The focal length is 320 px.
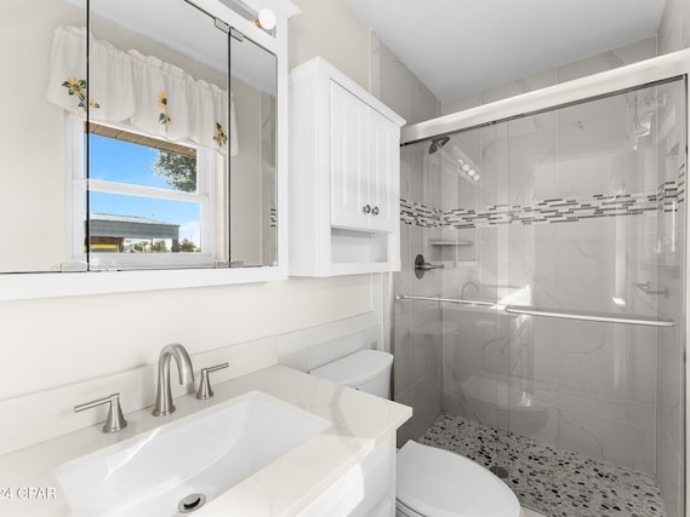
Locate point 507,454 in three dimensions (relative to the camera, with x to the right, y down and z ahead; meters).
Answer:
(0.86, 1.03, 1.67)

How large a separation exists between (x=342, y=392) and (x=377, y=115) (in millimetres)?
1151

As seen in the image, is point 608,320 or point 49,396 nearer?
point 49,396

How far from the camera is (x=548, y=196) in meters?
1.68

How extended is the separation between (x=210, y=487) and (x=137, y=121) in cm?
94

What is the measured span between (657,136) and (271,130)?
161cm

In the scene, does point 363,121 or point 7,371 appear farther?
point 363,121

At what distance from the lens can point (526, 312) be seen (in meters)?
1.68

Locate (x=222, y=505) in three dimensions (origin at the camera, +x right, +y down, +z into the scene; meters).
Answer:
(-0.20, 0.41, 0.55)

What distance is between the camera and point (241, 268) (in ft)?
3.54

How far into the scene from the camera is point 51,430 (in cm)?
76

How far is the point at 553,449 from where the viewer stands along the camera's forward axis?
1.68 metres

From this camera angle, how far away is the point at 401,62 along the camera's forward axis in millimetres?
2003

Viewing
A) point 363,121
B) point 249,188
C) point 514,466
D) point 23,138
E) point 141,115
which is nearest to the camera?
point 23,138

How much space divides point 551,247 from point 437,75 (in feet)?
4.38

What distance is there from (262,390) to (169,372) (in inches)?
11.0

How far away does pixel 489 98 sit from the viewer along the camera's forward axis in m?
2.27

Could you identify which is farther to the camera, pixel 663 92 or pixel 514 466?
pixel 514 466

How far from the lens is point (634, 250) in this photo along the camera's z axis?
1430 millimetres

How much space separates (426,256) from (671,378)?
1161 mm

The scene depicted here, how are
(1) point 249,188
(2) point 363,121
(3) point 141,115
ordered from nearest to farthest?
(3) point 141,115, (1) point 249,188, (2) point 363,121

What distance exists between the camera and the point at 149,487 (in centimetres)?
75

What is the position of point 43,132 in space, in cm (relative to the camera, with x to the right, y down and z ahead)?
(-64, -27, 71)
